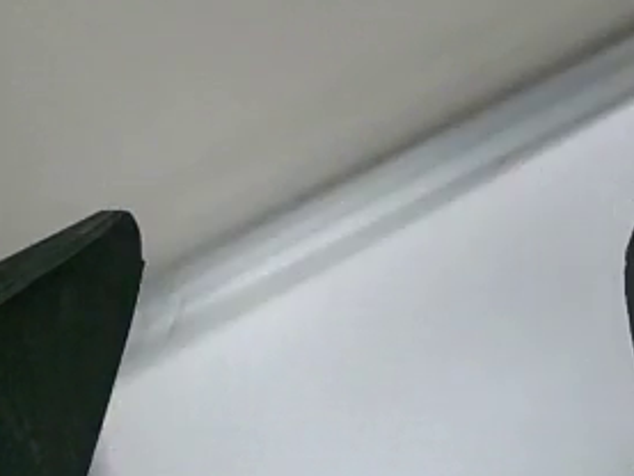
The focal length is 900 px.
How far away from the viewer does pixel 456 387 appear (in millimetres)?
572

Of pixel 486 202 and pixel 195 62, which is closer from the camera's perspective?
pixel 195 62

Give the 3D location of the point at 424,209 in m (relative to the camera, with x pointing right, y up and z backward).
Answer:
(0.077, 0.021, -0.636)

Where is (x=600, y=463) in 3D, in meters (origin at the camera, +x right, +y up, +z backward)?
(0.165, -0.131, -0.524)

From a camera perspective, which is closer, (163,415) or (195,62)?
(195,62)

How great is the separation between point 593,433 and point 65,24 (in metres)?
0.370

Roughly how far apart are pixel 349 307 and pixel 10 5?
1.009 ft

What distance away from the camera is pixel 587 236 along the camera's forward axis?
58.0 cm

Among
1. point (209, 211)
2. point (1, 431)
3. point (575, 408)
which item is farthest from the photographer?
point (209, 211)

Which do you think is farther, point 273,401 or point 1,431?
point 273,401

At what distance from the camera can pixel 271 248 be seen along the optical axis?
0.658m

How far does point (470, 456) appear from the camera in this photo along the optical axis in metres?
0.553

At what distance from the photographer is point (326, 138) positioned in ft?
1.909

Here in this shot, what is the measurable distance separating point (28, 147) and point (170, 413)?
23.1cm

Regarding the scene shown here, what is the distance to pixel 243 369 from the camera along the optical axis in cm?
62.9

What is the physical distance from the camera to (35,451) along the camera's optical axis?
119 millimetres

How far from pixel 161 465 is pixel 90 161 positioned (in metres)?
0.223

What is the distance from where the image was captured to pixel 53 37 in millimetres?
427

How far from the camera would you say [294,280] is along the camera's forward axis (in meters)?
0.647

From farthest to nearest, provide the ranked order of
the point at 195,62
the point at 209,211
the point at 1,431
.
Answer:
1. the point at 209,211
2. the point at 195,62
3. the point at 1,431

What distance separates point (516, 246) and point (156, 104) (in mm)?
254

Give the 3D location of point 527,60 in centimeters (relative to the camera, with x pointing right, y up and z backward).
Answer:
(14.5, 12.2, -60.3)

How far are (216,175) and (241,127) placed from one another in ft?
0.144
